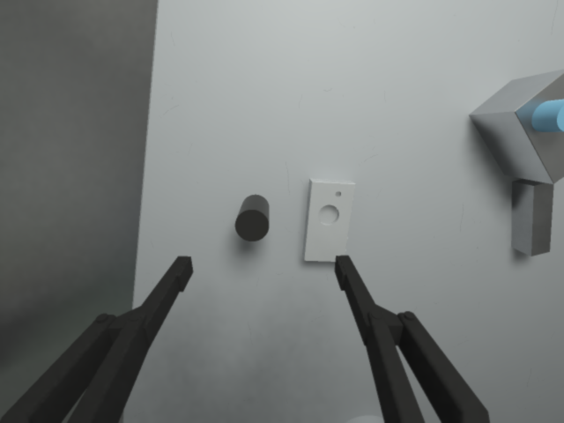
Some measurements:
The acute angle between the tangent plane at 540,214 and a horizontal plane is 0 deg.
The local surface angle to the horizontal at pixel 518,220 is 90 deg.
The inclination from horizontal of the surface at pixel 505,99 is 90 deg.
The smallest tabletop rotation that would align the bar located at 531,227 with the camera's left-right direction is 75 deg.
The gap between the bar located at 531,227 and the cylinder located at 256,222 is 0.26 m.
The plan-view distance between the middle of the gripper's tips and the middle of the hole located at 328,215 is 0.06 m.
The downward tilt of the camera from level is 73 deg.
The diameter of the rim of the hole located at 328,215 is 0.02 m.
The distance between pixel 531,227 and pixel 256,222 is 0.29 m.
